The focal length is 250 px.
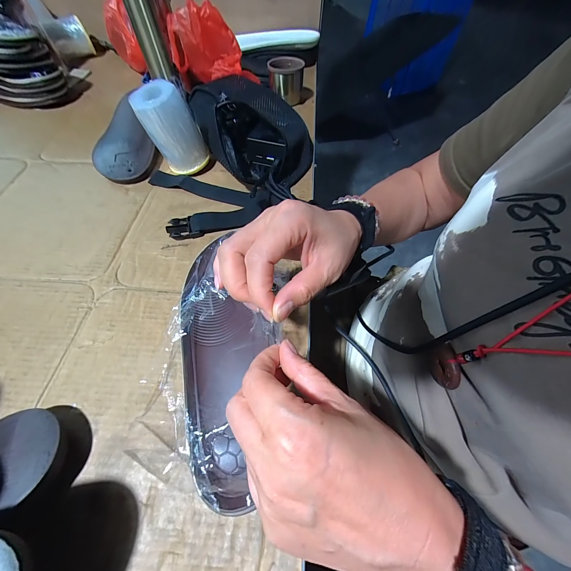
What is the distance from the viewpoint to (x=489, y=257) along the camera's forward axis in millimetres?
182

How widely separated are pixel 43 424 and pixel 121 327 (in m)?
0.102

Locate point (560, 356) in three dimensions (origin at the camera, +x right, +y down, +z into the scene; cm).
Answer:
(15.9, 4.1, 14.7)

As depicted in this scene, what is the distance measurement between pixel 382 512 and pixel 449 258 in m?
0.181

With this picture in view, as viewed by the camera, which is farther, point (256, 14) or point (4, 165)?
point (256, 14)

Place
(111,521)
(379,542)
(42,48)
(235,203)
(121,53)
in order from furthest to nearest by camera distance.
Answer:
(121,53) > (42,48) > (235,203) > (111,521) > (379,542)

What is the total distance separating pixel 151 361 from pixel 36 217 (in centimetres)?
30.5

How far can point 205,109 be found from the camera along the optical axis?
1.372 ft

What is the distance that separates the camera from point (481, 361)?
0.603 feet

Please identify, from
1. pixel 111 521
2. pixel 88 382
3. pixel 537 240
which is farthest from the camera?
pixel 88 382

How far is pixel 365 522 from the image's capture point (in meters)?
0.109

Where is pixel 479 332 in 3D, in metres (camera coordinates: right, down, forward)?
(0.143, 0.035, 0.188)

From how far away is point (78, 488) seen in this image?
0.210 meters

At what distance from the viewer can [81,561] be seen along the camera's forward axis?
19.0 cm

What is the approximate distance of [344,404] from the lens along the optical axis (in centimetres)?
14.7

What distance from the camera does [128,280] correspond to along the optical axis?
317 millimetres

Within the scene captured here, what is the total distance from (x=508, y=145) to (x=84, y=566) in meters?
0.478

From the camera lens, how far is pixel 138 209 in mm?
377

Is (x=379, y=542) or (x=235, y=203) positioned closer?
(x=379, y=542)

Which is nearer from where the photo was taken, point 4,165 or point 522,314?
point 522,314

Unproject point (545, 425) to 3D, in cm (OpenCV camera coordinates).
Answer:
(14.5, 7.8, 14.2)

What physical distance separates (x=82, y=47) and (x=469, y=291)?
0.965m

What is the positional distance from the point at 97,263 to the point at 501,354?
424mm
